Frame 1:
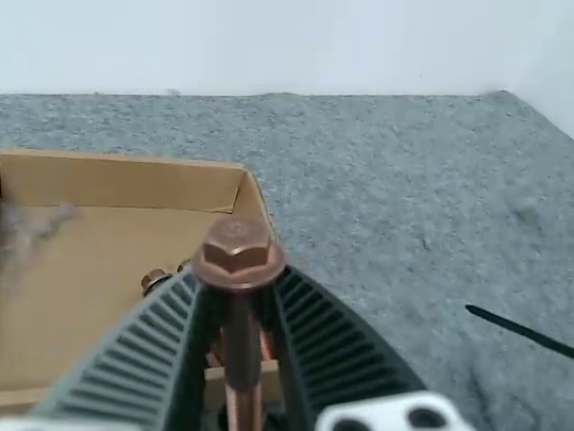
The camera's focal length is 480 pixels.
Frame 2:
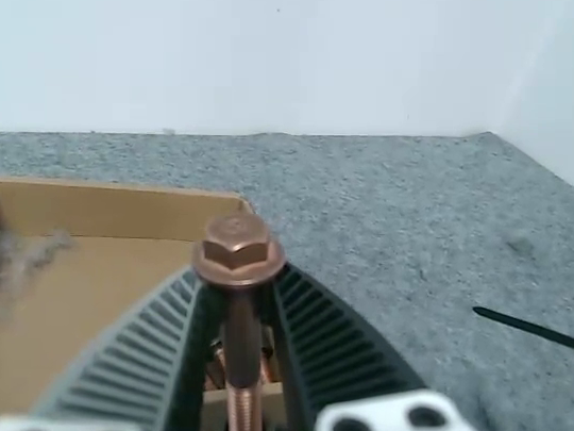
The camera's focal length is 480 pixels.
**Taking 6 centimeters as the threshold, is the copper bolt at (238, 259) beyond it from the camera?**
Yes

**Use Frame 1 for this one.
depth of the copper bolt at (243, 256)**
11.0 centimeters

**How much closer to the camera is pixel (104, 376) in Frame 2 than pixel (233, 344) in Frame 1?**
4.3 centimeters

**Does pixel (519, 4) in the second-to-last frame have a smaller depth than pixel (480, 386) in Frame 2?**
No

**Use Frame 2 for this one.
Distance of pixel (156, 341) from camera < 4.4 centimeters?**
No

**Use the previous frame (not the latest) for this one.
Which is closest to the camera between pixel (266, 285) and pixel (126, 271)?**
Pixel (266, 285)

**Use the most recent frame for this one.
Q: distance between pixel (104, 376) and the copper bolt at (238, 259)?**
3.9 centimeters

